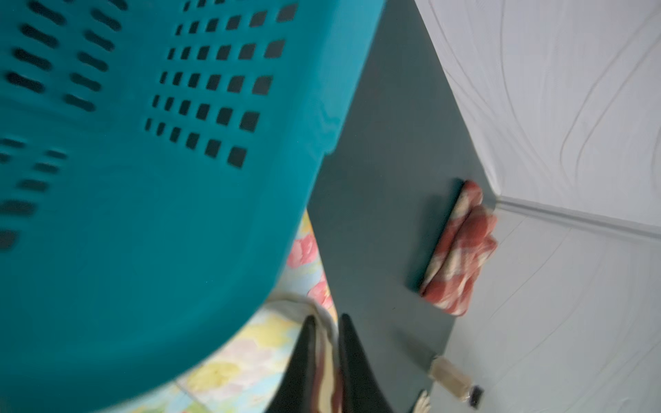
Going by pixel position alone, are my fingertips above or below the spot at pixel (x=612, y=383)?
Above.
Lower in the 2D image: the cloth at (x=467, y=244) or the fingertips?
The fingertips.
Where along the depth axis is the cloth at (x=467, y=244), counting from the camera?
39.4 centimeters.
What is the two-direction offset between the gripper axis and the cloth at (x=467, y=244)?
24.2 centimeters to the right and 15.3 centimeters down.
